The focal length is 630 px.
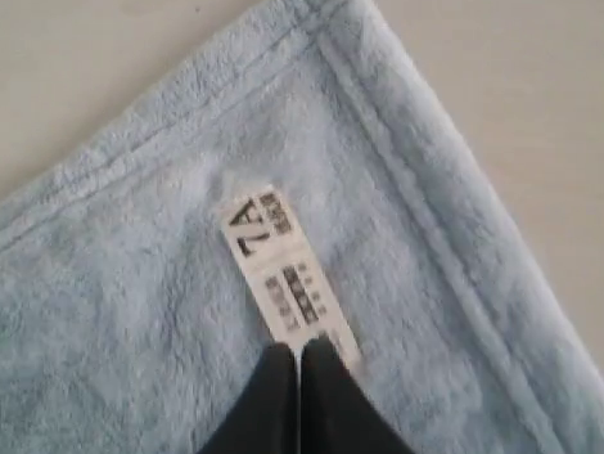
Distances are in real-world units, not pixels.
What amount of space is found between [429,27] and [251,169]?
63mm

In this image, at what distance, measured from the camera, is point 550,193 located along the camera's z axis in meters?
0.158

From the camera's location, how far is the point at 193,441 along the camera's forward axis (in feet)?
0.547

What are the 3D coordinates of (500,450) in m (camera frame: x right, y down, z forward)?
(0.046, 0.052, 0.150)

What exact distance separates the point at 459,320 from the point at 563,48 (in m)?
0.076

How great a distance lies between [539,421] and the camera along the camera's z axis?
0.147 metres

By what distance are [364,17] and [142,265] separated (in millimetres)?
92

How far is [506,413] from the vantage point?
15.0cm

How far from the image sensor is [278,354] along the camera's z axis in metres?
0.110

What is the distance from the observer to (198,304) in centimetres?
17.2

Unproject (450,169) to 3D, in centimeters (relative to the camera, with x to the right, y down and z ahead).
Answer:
(3.8, -1.5, 16.1)

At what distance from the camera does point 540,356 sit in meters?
0.149

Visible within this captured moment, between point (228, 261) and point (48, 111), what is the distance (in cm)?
8.1

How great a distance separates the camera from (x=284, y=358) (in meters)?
0.107

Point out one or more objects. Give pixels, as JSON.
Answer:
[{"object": "tag", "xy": [279, 273]}]
